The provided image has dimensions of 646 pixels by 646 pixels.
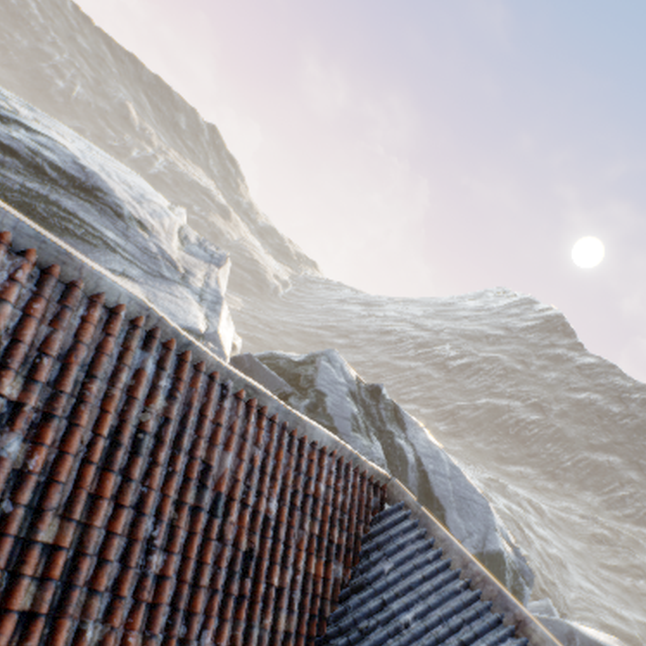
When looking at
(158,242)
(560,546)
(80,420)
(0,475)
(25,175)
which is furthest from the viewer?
(560,546)

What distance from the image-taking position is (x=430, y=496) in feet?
70.5

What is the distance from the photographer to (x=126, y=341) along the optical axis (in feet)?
16.2

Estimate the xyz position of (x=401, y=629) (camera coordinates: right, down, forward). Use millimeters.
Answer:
(882, 3477, 5711)

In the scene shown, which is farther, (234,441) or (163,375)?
(234,441)

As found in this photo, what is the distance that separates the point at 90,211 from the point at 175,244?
3.61 m

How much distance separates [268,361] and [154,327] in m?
22.6

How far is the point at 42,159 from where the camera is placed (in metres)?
20.2

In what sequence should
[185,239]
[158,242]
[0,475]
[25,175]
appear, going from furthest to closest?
1. [185,239]
2. [158,242]
3. [25,175]
4. [0,475]

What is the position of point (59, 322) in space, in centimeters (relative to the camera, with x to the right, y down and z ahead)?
(-195, 5, 450)

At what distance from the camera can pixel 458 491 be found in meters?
22.3

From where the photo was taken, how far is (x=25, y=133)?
21196 millimetres

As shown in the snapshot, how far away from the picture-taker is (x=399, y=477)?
71.0ft

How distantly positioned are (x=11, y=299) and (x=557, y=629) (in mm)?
26823

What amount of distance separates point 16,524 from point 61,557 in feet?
1.25

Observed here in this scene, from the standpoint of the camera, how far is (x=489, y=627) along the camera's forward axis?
18.4 feet

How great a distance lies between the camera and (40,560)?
3.81 metres

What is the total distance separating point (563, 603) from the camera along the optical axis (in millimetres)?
38656

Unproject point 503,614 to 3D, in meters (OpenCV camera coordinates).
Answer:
(2.08, 3.37, 5.74)

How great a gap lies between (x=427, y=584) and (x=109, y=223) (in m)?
17.8

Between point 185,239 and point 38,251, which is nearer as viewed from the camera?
point 38,251

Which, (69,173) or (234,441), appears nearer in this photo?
(234,441)

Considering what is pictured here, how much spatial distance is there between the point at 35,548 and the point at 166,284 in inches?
683
